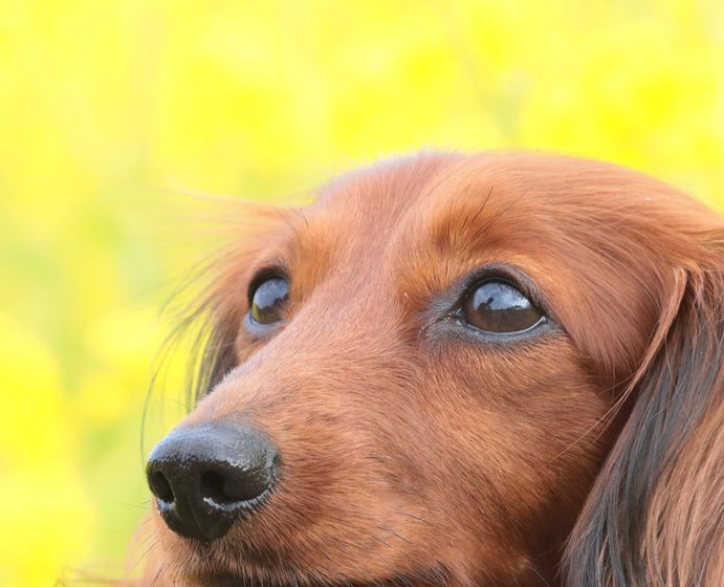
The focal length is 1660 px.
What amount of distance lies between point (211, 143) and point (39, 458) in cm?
137

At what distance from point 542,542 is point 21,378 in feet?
7.96

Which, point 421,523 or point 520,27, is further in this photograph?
point 520,27

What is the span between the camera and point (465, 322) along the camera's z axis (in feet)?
6.80

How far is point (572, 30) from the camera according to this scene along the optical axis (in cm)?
524

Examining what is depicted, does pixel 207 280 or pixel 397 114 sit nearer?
pixel 207 280

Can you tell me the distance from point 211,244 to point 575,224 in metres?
1.12

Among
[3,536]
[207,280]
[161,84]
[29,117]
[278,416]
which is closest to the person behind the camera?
[278,416]

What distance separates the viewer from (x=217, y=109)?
4.24 metres

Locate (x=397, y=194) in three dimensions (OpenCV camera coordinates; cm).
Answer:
(5, -14, 228)

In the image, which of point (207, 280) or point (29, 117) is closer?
point (207, 280)

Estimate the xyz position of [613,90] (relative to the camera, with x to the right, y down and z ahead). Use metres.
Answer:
(0.47, -0.38, 3.13)

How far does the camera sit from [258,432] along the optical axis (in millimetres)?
1848

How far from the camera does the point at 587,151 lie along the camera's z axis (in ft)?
10.5

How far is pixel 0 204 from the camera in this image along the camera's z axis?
701cm

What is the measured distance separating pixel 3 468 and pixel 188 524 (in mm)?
3158

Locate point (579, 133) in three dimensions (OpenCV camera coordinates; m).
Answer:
(0.41, -0.30, 3.17)

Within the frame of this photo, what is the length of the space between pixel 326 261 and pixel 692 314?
0.49 m

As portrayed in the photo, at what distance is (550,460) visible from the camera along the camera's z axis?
2052 mm

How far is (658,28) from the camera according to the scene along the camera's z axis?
11.3 ft

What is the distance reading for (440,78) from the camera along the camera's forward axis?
3.86 metres

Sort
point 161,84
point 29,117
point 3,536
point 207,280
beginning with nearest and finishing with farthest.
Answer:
1. point 207,280
2. point 3,536
3. point 161,84
4. point 29,117

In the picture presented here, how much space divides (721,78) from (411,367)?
4.64 ft
